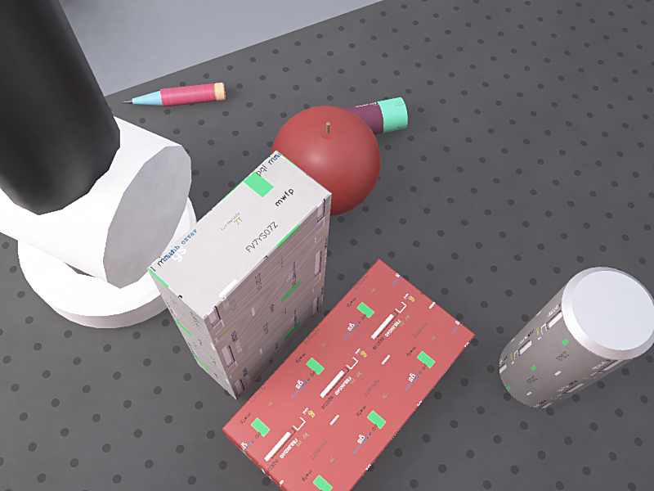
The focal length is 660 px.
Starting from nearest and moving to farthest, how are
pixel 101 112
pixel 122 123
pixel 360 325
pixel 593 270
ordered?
pixel 101 112 < pixel 593 270 < pixel 122 123 < pixel 360 325

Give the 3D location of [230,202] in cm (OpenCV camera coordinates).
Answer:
(-4.8, -2.1, 32.9)

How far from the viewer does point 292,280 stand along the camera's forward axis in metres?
0.378

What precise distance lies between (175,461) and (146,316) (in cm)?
10.2

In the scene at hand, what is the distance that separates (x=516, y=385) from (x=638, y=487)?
106 mm

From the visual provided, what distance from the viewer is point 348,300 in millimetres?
454

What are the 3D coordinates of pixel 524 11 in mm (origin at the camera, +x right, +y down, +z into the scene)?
(186, -220, 624)

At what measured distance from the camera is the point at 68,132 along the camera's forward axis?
32.0 cm

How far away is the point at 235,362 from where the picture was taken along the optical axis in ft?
1.288

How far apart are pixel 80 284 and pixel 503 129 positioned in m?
0.361

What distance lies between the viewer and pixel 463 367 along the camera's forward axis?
1.564 feet

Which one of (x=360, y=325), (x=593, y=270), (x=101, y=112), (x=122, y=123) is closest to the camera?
(x=101, y=112)

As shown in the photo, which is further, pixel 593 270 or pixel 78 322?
pixel 78 322

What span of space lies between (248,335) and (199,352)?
0.162 feet

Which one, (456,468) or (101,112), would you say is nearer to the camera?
(101,112)

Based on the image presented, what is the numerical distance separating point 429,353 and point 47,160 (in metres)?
0.261

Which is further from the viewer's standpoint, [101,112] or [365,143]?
[365,143]

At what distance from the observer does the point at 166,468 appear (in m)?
0.440

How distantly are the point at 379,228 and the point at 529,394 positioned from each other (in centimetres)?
16.6

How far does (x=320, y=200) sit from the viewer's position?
1.086 ft

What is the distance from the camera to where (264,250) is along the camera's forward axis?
31.8 centimetres

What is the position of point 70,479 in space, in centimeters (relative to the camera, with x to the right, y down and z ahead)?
(-16.8, 15.3, 43.6)

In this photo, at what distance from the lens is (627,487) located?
0.446 m
